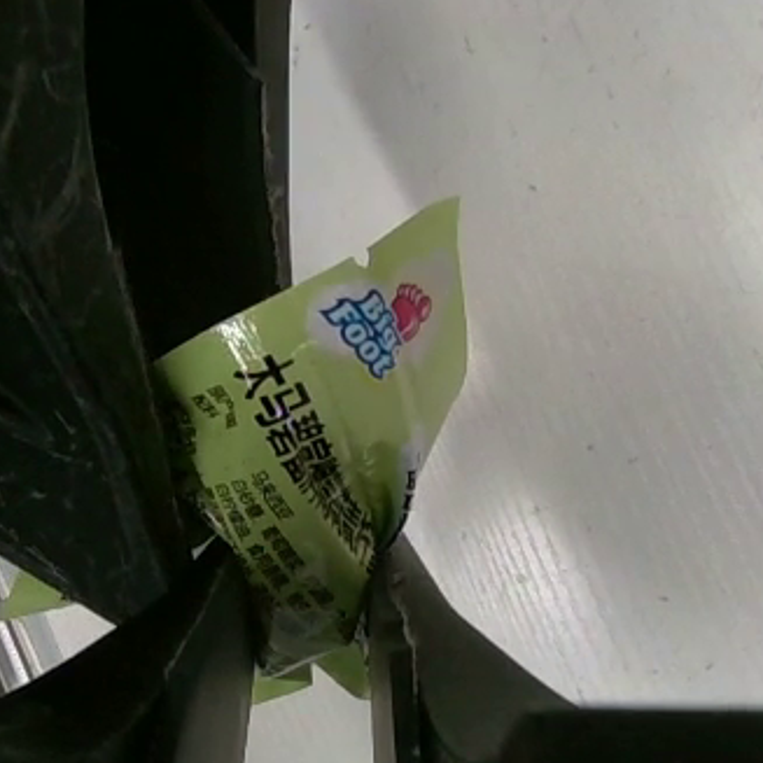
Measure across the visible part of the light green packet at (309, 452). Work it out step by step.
Physical span: about 3.3 cm
Opposite edges: (181, 463), (429, 443)
Apparent span = sqrt((429 - 181)^2 + (463 - 443)^2) = 249 px
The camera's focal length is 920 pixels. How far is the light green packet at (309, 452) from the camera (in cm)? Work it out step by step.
Depth = focal length * physical span / apparent span = 920 * 3.3 / 249 = 12.2 cm
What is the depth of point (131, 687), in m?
0.082
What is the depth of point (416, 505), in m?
0.245
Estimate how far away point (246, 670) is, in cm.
11.4
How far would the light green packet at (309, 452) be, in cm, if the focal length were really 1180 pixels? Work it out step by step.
Depth = focal length * physical span / apparent span = 1180 * 3.3 / 249 = 15.6 cm
